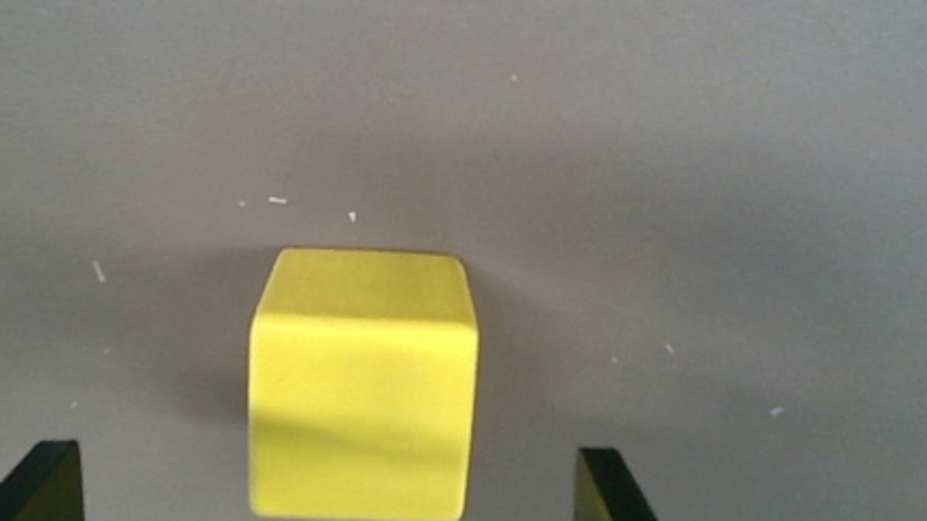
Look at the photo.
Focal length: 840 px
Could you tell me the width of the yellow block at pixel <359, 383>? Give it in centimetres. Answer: 5.0 cm
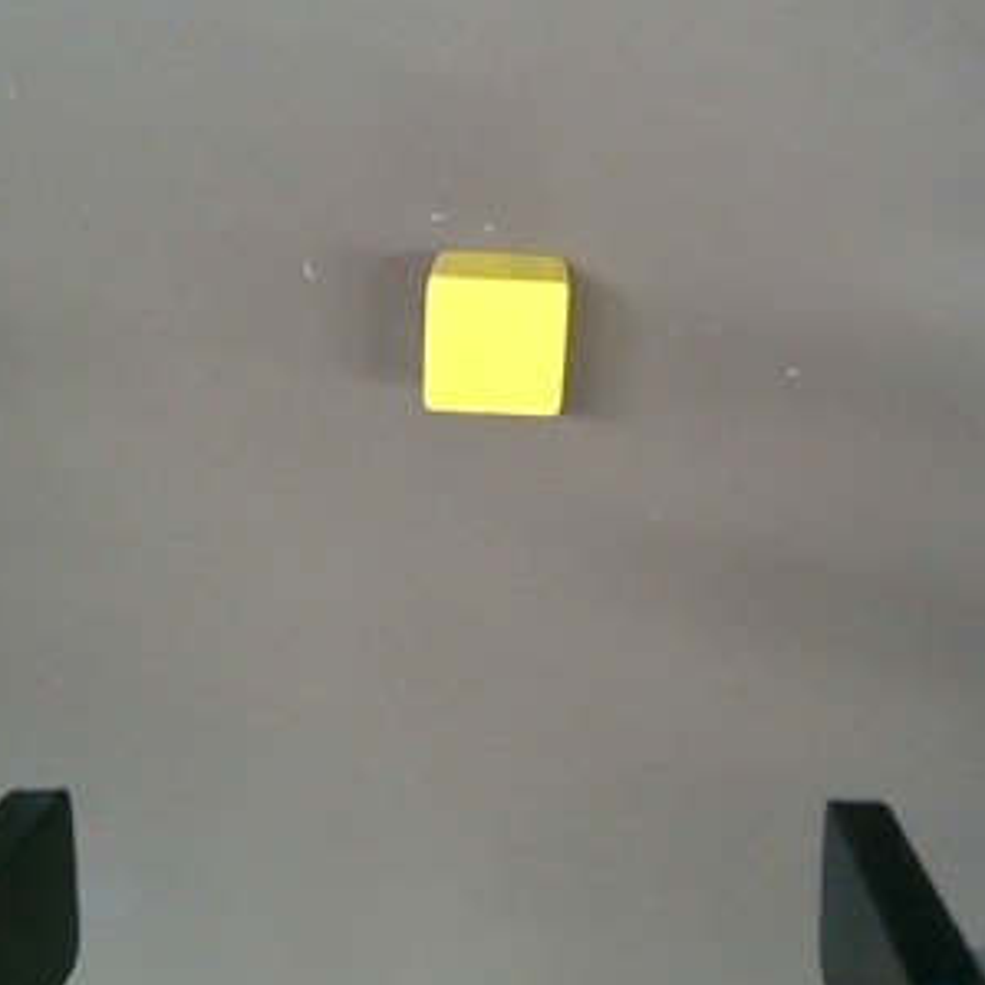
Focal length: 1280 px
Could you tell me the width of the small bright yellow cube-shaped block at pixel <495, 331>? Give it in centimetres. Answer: 5.2 cm
